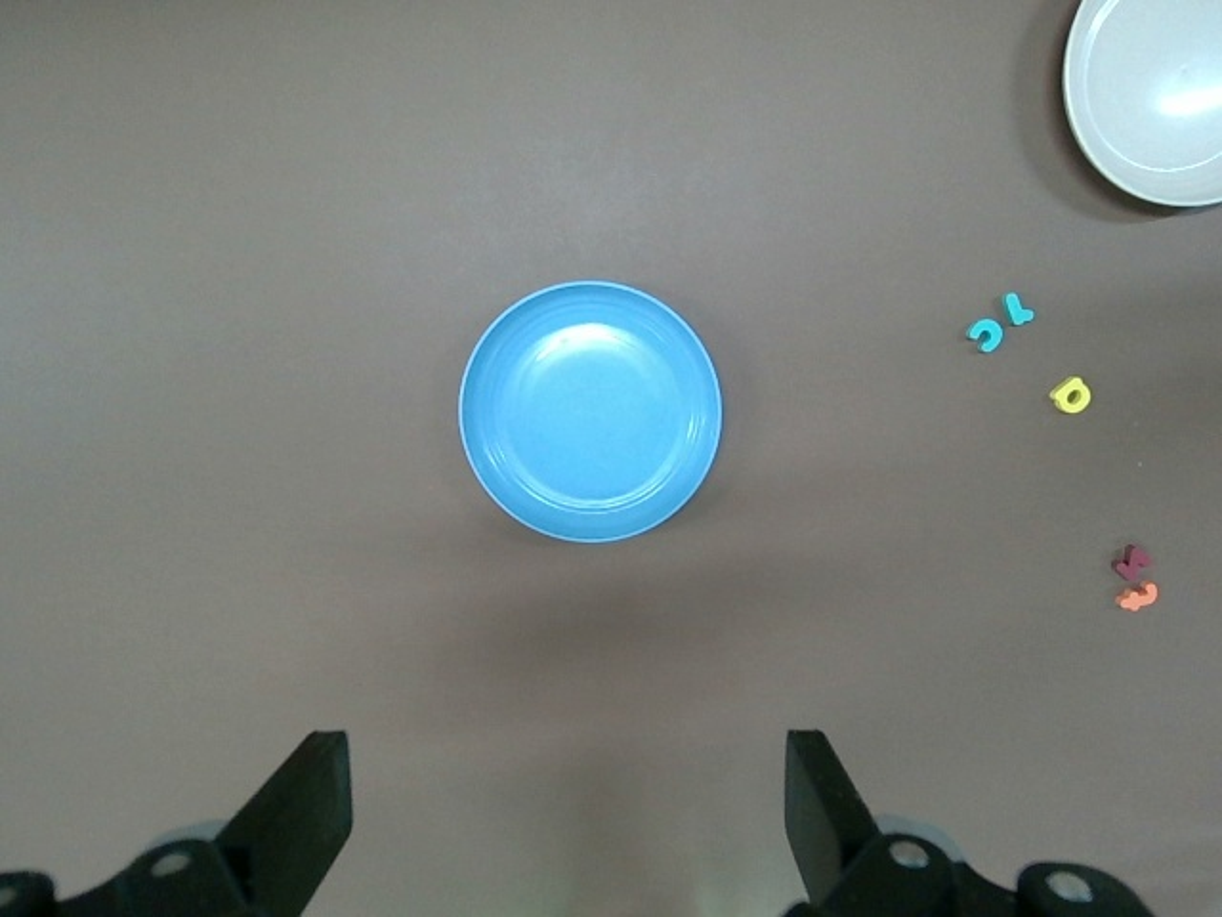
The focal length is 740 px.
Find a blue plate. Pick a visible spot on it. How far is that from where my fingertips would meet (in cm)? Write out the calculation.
Where the fingertips would meet: pixel (570, 746), depth ≈ 16.4 cm
Blue plate: pixel (592, 396), depth ≈ 57.1 cm
Forward = object depth - fingertip depth = 57.1 - 16.4 = 40.7 cm
Right of the fingertips ≈ -0.8 cm
Down from the fingertips ≈ -11.6 cm
Straight-line distance = √(forward² + right² + down²) = √(40.7² + (-0.8)² + (-11.6)²) = 42.3 cm
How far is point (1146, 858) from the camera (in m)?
0.657
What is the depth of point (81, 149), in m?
0.542
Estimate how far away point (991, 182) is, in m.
0.552
